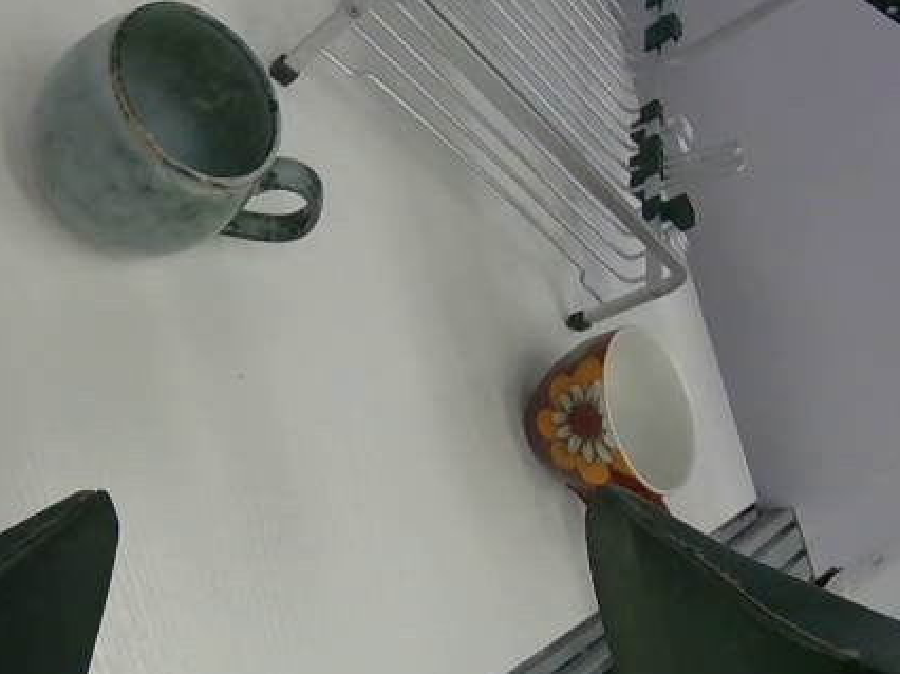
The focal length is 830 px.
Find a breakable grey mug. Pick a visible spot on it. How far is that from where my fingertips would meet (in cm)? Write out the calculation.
Where the fingertips would meet: at (347, 509), depth: about 14.9 cm
Breakable grey mug: at (174, 89), depth: about 36.5 cm
Ahead = object depth - fingertip depth = 36.5 - 14.9 = 21.6 cm
Right of the fingertips: about -7.6 cm
Down from the fingertips: about -15.8 cm
Distance = sqrt(ahead^2 + right^2 + down^2) = sqrt(21.6^2 + (-7.6)^2 + (-15.8)^2) = 27.8 cm
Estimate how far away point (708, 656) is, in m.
0.097
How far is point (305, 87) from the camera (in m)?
0.496
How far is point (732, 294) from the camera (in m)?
0.829
